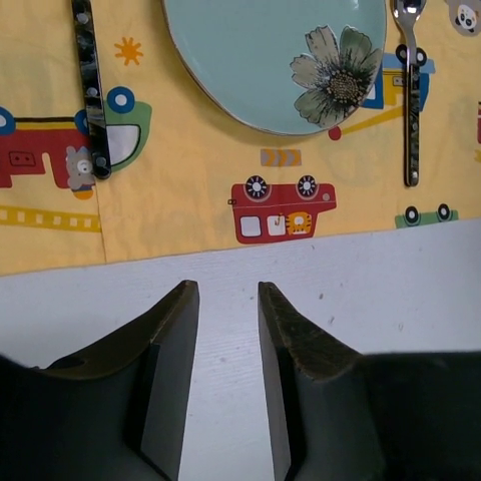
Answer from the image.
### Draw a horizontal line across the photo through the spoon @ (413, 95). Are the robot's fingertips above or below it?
below

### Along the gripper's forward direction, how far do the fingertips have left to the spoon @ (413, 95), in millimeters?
roughly 266 millimeters

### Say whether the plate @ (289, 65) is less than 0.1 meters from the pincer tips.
no

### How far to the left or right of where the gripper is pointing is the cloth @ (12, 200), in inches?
left 5.6 inches

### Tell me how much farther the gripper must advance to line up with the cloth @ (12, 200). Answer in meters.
roughly 0.101 meters

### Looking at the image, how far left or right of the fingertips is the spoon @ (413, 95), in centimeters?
right 17.2 centimeters

